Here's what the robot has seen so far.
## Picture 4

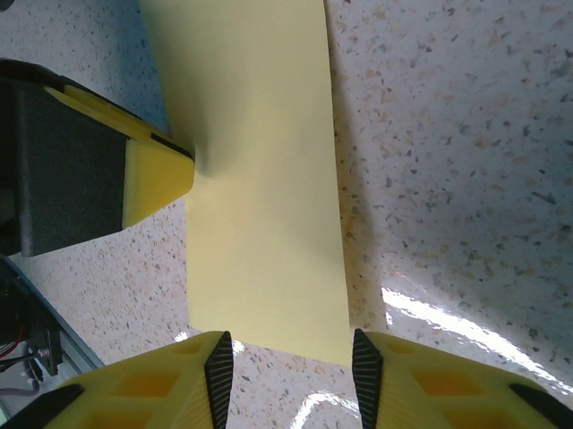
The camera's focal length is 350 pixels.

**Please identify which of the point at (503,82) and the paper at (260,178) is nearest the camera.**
the point at (503,82)

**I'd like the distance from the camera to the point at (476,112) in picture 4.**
approximately 95 mm

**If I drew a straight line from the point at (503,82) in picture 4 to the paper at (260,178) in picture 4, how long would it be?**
approximately 91 mm

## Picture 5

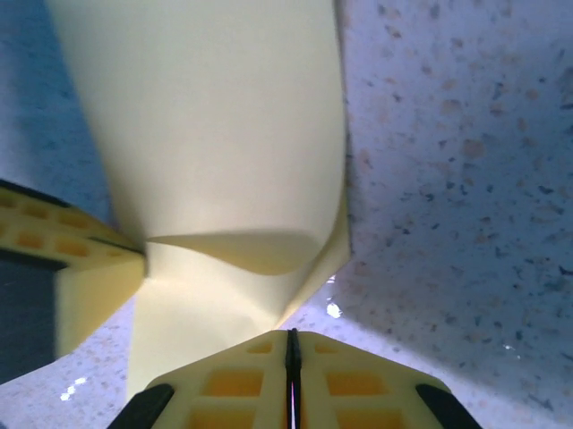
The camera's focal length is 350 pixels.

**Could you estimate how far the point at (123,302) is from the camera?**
approximately 133 mm

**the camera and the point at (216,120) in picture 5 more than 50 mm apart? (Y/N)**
Y

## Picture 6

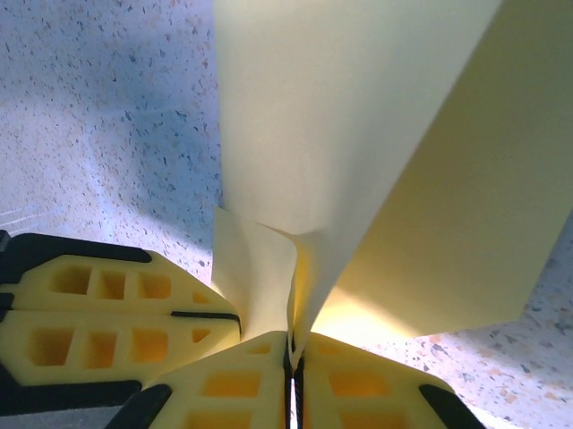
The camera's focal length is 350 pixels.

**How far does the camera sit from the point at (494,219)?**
approximately 76 mm

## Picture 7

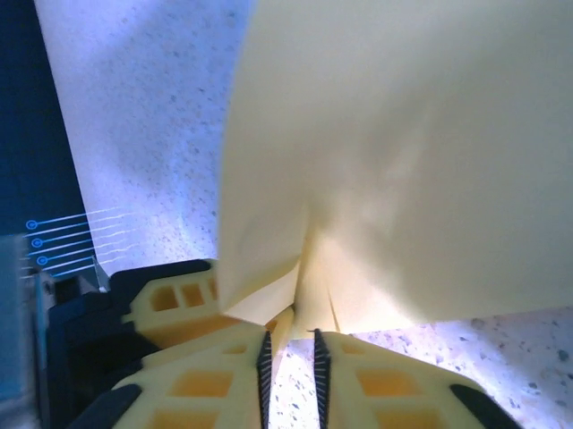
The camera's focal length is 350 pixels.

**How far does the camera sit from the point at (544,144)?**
approximately 69 mm

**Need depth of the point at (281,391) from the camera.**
approximately 184 mm

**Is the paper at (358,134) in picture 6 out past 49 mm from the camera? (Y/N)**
Y

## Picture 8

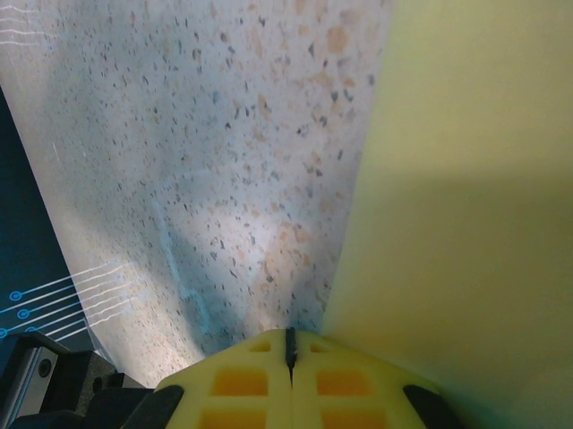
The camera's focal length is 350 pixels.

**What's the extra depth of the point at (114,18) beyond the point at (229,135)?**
approximately 34 mm

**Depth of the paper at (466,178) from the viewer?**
approximately 49 mm

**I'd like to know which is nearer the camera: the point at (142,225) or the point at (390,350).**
the point at (390,350)

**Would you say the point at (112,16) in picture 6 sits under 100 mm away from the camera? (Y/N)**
N

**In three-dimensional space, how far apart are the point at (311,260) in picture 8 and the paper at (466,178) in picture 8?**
approximately 41 mm

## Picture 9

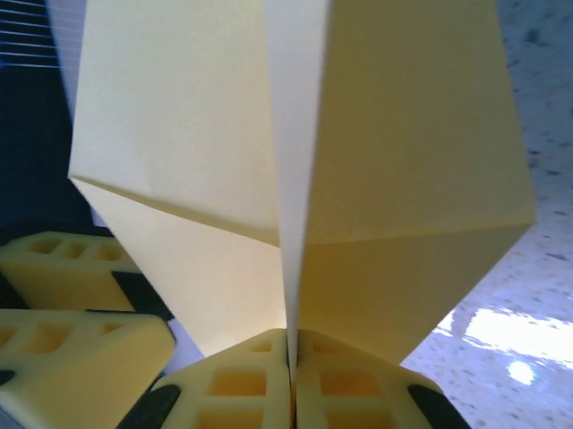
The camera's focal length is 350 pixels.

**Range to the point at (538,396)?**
approximately 124 mm

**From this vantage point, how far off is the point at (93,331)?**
approximately 95 mm

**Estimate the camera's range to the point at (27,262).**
approximately 117 mm

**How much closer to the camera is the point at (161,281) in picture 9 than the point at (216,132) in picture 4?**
43 mm

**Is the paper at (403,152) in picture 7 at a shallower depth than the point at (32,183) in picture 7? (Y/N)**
Y

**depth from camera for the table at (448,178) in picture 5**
approximately 80 mm

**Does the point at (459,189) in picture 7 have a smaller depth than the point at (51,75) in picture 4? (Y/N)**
Y

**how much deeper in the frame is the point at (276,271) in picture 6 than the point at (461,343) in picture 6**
approximately 33 mm

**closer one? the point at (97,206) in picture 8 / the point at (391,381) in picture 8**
the point at (391,381) in picture 8

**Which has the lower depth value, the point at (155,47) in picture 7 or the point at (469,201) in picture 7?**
the point at (469,201) in picture 7

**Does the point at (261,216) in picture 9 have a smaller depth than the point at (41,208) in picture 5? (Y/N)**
Y

